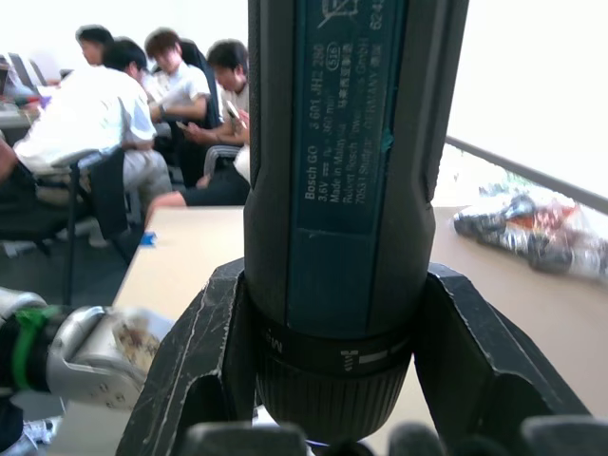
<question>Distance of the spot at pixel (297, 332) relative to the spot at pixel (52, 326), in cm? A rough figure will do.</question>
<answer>26 centimeters</answer>
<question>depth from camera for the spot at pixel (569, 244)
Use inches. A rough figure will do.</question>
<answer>21 inches</answer>
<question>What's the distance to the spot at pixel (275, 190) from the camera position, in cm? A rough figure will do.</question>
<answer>6 centimeters</answer>
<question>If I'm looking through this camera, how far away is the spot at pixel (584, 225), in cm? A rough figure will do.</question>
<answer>55 centimeters</answer>
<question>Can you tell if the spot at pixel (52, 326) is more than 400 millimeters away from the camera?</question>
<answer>No</answer>
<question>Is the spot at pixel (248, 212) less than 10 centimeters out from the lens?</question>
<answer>Yes</answer>
